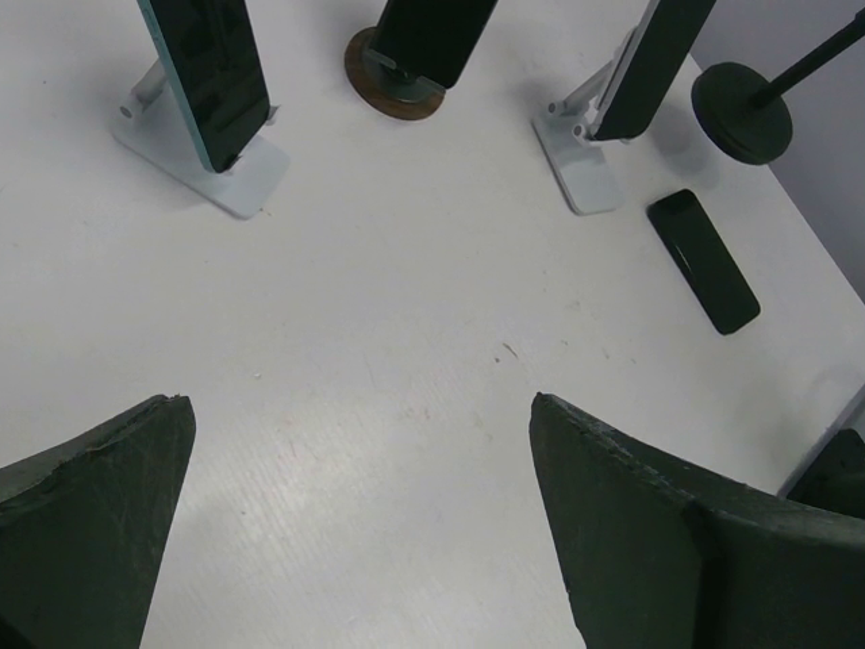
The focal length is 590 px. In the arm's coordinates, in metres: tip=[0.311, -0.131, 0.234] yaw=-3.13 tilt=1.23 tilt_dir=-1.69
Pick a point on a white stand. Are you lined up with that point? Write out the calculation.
White stand: pixel (150, 129)
Spot straight below the gripper: (225, 475)
Offset right in the picture ≈ -0.069 m
Offset up in the picture ≈ 0.225 m
Picture right, in the arm's axes = (cos(yaw), sin(yaw)) = (cos(-3.13), sin(-3.13)) = (-1.000, -0.012)
Picture up, in the arm's axes = (-sin(yaw), cos(yaw)) = (0.012, -1.000)
Move = offset right · picture right + offset up · picture up = -0.069 · (-1.000, -0.012) + 0.225 · (0.012, -1.000) = (0.072, -0.224) m
Goal = tip + move = (0.311, -0.131) + (0.072, -0.224) = (0.383, -0.355) m
Distance to move = √(0.072² + (-0.224)²) = 0.235 m
Lined up (within 0.02 m)? 0.235 ≥ 0.02, so no
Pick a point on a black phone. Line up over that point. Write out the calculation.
Black phone: pixel (429, 30)
Spot straight below the gripper: (225, 475)
Offset right in the picture ≈ 0.111 m
Offset up in the picture ≈ 0.318 m
Picture right, in the arm's axes = (cos(yaw), sin(yaw)) = (cos(-3.13), sin(-3.13)) = (-1.000, -0.012)
Picture up, in the arm's axes = (-sin(yaw), cos(yaw)) = (0.012, -1.000)
Move = offset right · picture right + offset up · picture up = 0.111 · (-1.000, -0.012) + 0.318 · (0.012, -1.000) = (-0.107, -0.319) m
Goal = tip + move = (0.311, -0.131) + (-0.107, -0.319) = (0.204, -0.450) m
Distance to move = √((-0.107)² + (-0.319)²) = 0.336 m
Lined up already (within 0.02 m)? 0.336 ≥ 0.02, so no
